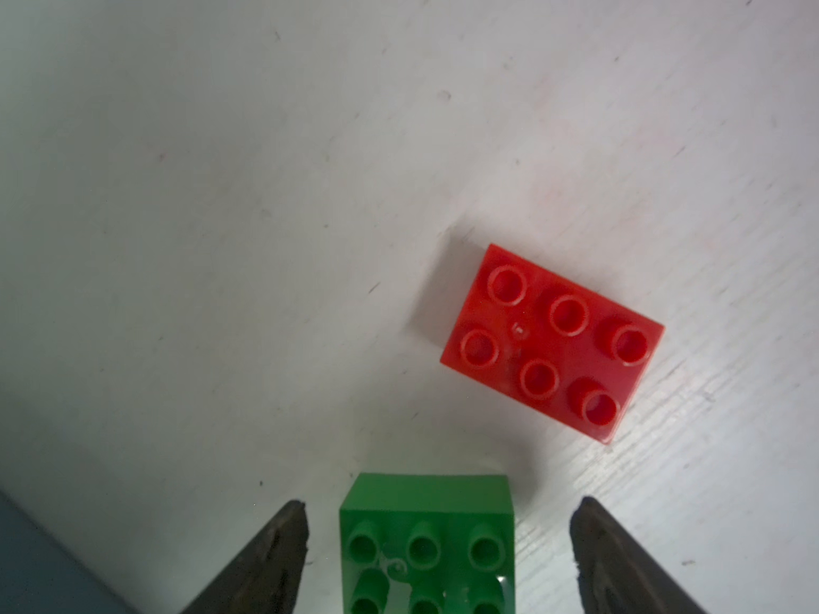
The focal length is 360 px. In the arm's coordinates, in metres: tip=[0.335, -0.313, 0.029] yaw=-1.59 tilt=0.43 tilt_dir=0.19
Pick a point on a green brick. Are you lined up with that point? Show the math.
Green brick: pixel (428, 552)
Spot straight below the gripper: (443, 516)
Offset right in the picture ~ -0.004 m
Offset up in the picture ~ -0.008 m
Picture right, in the arm's axes = (cos(yaw), sin(yaw)) = (cos(-1.59), sin(-1.59)) = (-0.019, -1.000)
Picture up, in the arm's axes = (-sin(yaw), cos(yaw)) = (1.000, -0.019)
Move = offset right * picture right + offset up * picture up = -0.004 * (-0.019, -1.000) + (-0.008) * (1.000, -0.019) = (-0.008, 0.004) m
Goal = tip + move = (0.335, -0.313) + (-0.008, 0.004) = (0.327, -0.309) m
Length of the move = sqrt((-0.008)**2 + 0.004**2) = 0.009 m
Lined up (within 0.02 m)? 0.009 < 0.02, so yes
